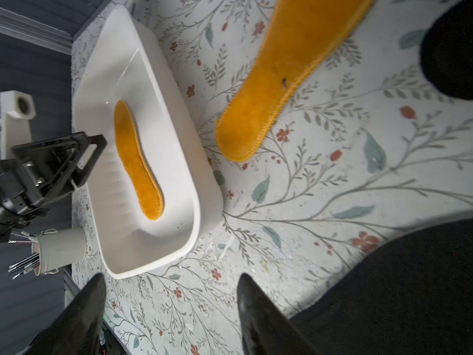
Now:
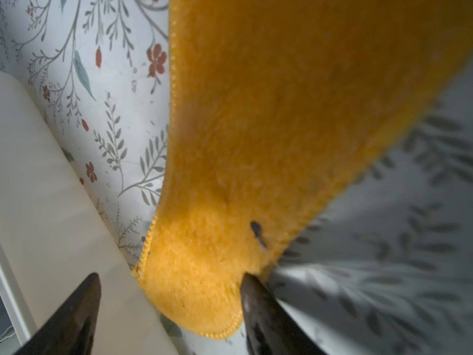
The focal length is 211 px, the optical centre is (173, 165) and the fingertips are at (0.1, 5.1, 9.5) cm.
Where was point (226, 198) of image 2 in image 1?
[276, 71]
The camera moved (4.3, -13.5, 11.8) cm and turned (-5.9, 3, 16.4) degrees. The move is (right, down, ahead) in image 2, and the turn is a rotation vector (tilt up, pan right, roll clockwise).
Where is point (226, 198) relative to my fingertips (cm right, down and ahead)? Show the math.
Same point in image 1: (276, 71)
Lens distortion: small, but non-square pixels can throw off triangulation
Depth ≈ 8.8 cm
Right of the camera = (x - centre x) · depth / focal length = (226 - 173) · 8.8 / 211 = 2.2 cm
Down from the camera = (y - centre y) · depth / focal length = (198 - 165) · 8.8 / 211 = 1.4 cm
From the fingertips = (right, down, depth) - fingertips = (2.2, 1.4, 8.8) - (0.1, 5.1, 9.5) = (2.1, -3.7, -0.7) cm
Between the fingers? no
